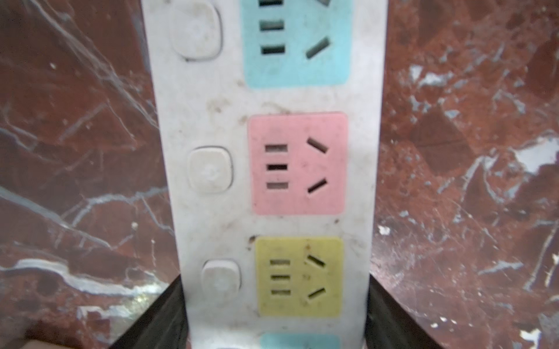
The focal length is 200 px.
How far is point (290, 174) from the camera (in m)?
0.067
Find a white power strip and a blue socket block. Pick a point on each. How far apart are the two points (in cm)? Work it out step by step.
White power strip: pixel (266, 71), depth ≈ 6.2 cm
Blue socket block: pixel (295, 33), depth ≈ 6.0 cm
Difference across the image ≈ 1.3 cm
Depth difference = 6.2 − 6.0 = 0.2 cm
Total distance = √(difference across the image² + depth difference²) = √(1.3² + 0.2²) = 1.3 cm
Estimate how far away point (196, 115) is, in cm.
6.6
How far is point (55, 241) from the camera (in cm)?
11.6
